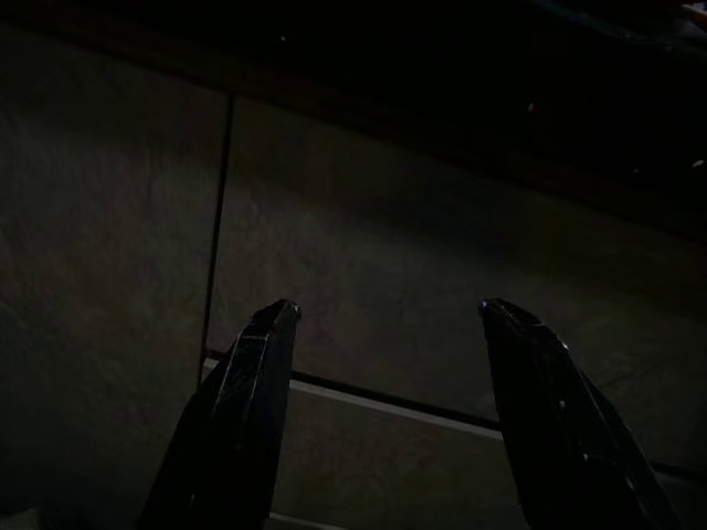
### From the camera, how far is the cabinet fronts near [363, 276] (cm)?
~23.5 centimetres

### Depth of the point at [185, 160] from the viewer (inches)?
~8.0 inches

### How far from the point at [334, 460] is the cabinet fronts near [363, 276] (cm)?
~18.9 centimetres

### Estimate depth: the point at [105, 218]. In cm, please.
~22.8 centimetres

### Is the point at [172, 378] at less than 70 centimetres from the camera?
yes

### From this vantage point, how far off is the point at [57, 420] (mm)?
~351 millimetres

